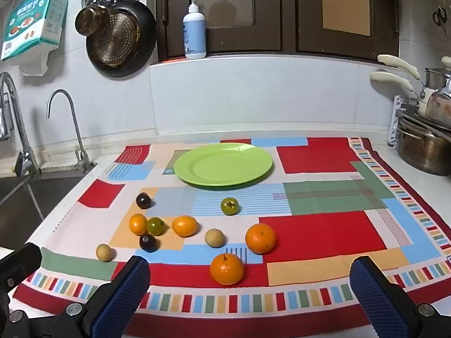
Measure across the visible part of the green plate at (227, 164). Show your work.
True size ~ 21.8 cm
Edge pixels: (174, 164), (272, 164)
Size in the image = 272 - 174 = 98 px
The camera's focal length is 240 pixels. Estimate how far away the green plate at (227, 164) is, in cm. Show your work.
Distance from the camera = focal length * true size / size in the image = 240 * 21.8 / 98 = 53.4 cm
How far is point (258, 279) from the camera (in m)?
0.280
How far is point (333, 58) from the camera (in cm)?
60.3
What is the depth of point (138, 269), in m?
0.093
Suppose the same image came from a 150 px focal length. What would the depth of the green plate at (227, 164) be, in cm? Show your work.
Distance from the camera = focal length * true size / size in the image = 150 * 21.8 / 98 = 33.4 cm
